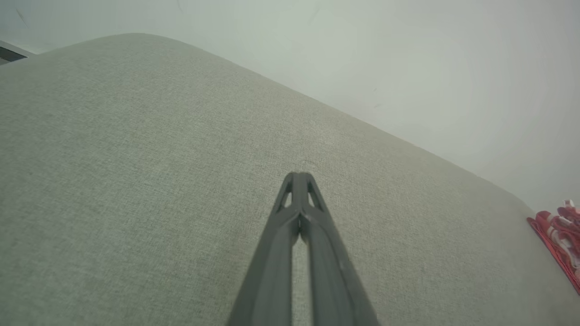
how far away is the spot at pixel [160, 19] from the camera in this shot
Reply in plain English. 21.4 in.
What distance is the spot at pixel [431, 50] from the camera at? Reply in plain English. Around 21.1 in.
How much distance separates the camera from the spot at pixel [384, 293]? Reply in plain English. Looks like 7.5 in.
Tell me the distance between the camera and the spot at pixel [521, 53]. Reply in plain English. 20.2 in, roughly.
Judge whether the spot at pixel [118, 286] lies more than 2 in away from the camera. yes
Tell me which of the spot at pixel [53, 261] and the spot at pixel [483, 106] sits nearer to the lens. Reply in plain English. Pretty sure it's the spot at pixel [53, 261].
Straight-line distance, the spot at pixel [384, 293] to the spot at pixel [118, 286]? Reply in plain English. I get 8.0 in.
